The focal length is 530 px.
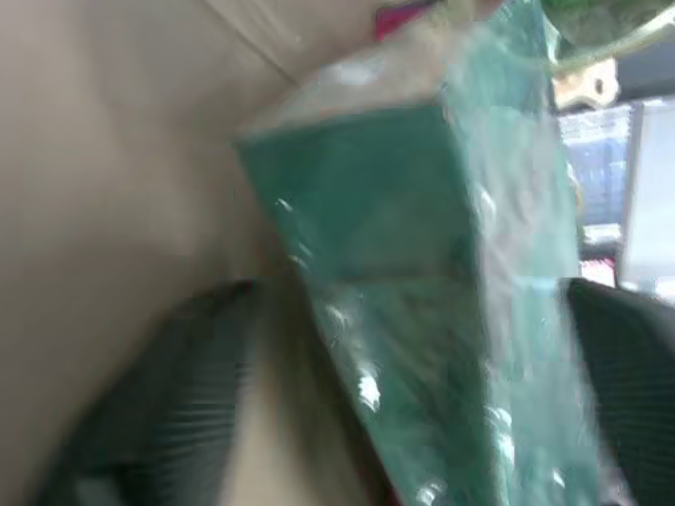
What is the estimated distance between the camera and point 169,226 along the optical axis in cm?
8.8

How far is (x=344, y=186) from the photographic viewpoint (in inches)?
3.29

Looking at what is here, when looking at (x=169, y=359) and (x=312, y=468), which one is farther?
(x=312, y=468)

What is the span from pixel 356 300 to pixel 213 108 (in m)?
0.048

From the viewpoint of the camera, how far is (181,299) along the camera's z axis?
3.33 inches

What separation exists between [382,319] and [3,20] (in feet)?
0.229

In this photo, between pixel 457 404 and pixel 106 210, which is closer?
pixel 106 210

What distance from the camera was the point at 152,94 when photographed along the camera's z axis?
0.090 metres

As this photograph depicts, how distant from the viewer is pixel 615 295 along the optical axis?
0.286 feet

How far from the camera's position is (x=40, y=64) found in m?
0.072

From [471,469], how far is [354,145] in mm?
69

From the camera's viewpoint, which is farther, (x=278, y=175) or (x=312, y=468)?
(x=312, y=468)

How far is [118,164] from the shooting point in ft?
0.267

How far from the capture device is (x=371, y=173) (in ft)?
0.268

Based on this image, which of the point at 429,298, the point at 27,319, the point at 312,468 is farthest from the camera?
the point at 312,468

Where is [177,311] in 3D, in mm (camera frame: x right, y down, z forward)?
(-25, 9, 84)

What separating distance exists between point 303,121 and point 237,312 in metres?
0.033

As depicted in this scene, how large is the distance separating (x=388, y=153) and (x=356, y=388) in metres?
0.047

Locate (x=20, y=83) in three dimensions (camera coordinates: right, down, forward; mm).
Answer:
(-40, -22, 69)

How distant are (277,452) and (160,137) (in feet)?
0.219

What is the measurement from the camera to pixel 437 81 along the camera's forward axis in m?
0.078

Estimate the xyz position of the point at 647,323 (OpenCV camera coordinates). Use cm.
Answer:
(4.6, 1.0, 7.5)

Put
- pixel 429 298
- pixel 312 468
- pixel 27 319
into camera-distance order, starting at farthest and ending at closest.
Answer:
pixel 312 468 → pixel 429 298 → pixel 27 319
